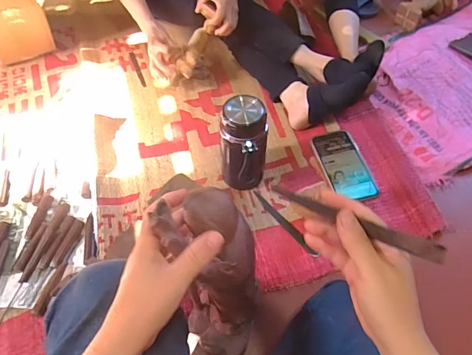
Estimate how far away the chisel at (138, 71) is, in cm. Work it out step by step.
Edge pixels: (130, 52), (144, 87)
Physical span across the view ≈ 10.9 cm
Apparent span = √((144 − 130)² + (87 − 52)²) = 38 px
Focal length ≈ 380 px
Depth = focal length × physical span / apparent span = 380 × 10.9 / 38 = 109.0 cm
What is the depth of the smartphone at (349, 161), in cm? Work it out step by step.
Edge pixels: (329, 132), (360, 200)
Physical span across the view ≈ 13.3 cm
Apparent span = √((360 − 329)² + (200 − 132)²) = 75 px
Depth = focal length × physical span / apparent span = 380 × 13.3 / 75 = 67.4 cm
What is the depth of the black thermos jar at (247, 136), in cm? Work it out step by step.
Edge pixels: (244, 94), (244, 190)
Physical span across the view ≈ 19.8 cm
Apparent span = 190 − 94 = 96 px
Depth = focal length × physical span / apparent span = 380 × 19.8 / 96 = 78.4 cm
